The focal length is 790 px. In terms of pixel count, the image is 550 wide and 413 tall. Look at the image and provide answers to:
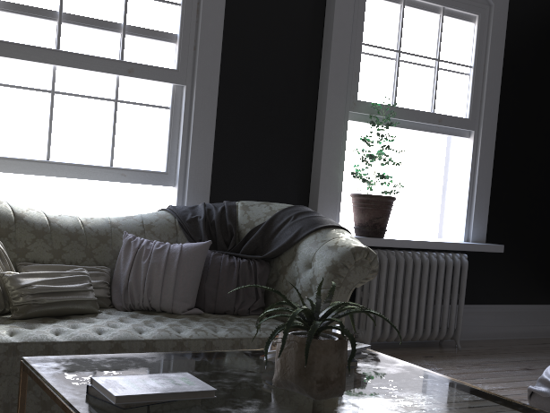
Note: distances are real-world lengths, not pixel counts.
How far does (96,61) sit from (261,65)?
1.31 meters

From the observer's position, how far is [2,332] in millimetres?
3736

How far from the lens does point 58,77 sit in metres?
5.28

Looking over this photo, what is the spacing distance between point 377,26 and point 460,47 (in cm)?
91

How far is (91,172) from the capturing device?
5.40 meters

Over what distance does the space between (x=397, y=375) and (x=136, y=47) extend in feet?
11.1

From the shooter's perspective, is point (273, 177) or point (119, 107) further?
point (273, 177)

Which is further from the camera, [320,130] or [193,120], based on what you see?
[320,130]

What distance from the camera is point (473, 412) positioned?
97.3 inches

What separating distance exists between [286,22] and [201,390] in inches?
170

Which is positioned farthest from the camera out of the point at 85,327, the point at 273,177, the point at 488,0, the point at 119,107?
the point at 488,0

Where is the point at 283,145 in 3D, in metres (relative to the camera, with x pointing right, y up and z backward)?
(0.07, 0.47, -6.19)

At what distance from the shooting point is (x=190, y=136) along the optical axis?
18.6 feet

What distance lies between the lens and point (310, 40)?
626 cm

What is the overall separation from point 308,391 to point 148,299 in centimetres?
227

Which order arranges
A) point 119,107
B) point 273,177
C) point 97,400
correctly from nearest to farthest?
1. point 97,400
2. point 119,107
3. point 273,177

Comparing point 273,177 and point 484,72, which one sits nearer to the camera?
point 273,177

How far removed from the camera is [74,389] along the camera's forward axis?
2379 millimetres

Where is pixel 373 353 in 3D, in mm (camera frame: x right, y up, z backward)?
(412, -618, -3311)

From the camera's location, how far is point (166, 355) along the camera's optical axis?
2.95 meters

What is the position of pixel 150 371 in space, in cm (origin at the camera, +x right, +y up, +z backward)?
(-42, -56, -268)

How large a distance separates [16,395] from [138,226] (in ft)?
5.14

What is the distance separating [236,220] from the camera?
5141mm
